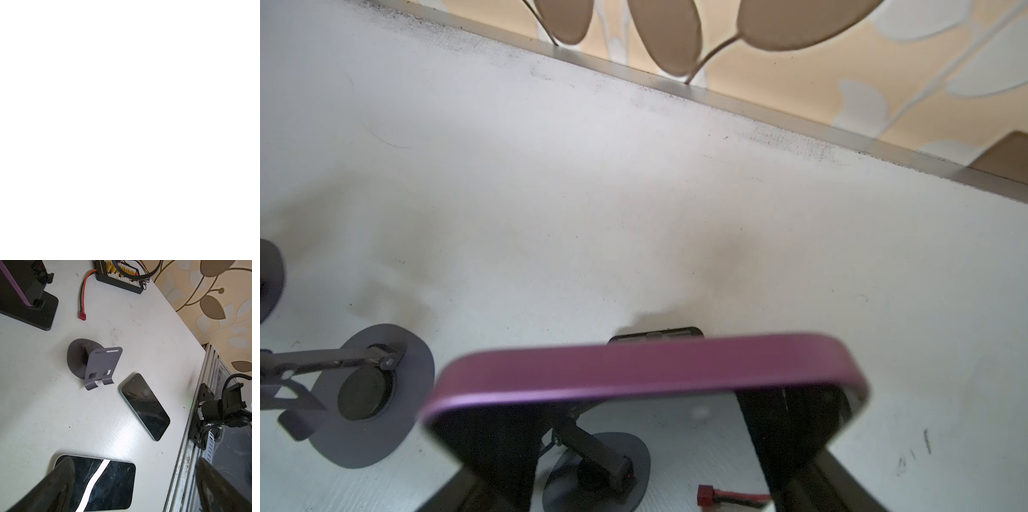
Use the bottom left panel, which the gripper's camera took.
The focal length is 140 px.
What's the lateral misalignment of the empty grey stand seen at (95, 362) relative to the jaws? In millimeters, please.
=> 61 mm to the left, more or less.
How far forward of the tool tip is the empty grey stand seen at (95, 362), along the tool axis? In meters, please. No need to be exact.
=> Something like 0.16 m.
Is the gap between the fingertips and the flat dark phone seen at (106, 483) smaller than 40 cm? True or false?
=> True.
